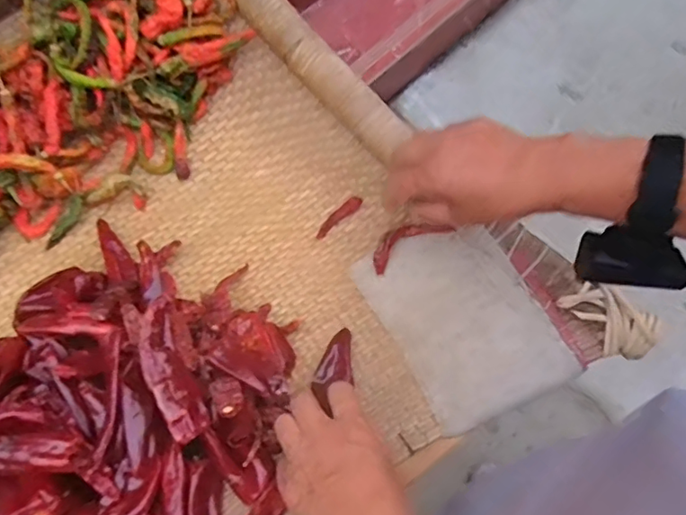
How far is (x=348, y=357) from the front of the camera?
1.547 ft

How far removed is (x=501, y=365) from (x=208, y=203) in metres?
0.33

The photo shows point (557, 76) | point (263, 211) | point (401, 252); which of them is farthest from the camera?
point (557, 76)

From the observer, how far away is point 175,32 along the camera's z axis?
0.55 metres

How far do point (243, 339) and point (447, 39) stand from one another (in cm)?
151.1

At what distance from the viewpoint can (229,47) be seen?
1.800 ft

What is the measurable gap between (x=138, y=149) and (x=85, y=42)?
4.35 inches

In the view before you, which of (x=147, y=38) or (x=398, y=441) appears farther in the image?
(x=147, y=38)

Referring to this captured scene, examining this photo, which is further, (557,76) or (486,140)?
(557,76)

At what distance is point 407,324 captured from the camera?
1.629 feet

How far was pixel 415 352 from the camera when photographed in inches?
18.95

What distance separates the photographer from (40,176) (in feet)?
1.74

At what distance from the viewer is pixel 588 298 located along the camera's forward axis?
1.571ft

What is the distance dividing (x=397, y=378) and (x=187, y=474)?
181 mm

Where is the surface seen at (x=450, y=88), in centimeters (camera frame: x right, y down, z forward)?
(32.0, -50.0, 165.4)

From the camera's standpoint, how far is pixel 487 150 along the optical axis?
404mm

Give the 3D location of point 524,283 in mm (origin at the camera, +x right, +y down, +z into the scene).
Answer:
(159, 22, 487)

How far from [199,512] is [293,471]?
84 mm

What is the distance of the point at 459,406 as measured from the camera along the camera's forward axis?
1.470 ft

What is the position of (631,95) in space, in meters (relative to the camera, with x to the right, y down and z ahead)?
(0.908, -0.508, 1.754)

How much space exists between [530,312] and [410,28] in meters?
1.26

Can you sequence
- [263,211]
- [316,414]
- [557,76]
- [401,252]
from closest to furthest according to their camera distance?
[316,414]
[401,252]
[263,211]
[557,76]
